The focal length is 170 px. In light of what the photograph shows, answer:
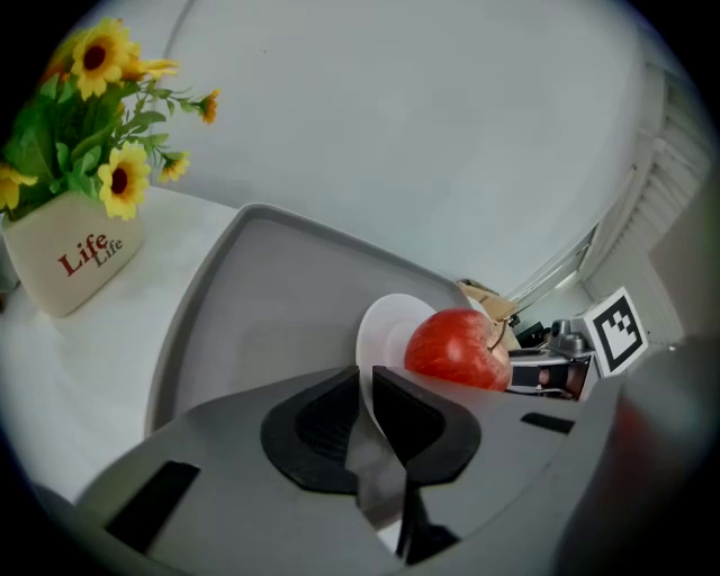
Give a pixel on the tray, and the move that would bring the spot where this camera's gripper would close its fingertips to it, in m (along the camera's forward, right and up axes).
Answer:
(260, 293), offset (0.010, -0.087, 0.049)

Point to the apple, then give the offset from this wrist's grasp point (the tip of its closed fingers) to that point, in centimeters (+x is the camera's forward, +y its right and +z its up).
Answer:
(455, 350), offset (-0.3, 5.8, 0.8)

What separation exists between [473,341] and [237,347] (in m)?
0.160

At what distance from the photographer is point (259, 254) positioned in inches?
5.44

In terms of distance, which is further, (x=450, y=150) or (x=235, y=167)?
(x=450, y=150)

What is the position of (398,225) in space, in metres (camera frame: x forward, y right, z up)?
(0.419, 0.095, 0.159)

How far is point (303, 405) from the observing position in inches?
2.31

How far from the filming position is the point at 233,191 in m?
0.254

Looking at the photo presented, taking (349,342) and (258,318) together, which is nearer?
(258,318)

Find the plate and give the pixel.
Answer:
(389, 330)

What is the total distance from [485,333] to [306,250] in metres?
0.182

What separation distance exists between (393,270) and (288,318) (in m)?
0.164

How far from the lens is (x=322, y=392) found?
0.070 metres

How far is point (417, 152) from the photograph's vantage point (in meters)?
0.275

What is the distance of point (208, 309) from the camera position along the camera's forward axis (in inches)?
3.53

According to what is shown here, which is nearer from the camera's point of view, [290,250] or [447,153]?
[290,250]

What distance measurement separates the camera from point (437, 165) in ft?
0.991

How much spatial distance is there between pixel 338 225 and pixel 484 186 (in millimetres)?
403

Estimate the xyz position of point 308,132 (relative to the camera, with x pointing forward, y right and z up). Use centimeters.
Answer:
(21.5, -8.8, 25.6)

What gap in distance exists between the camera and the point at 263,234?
153 mm
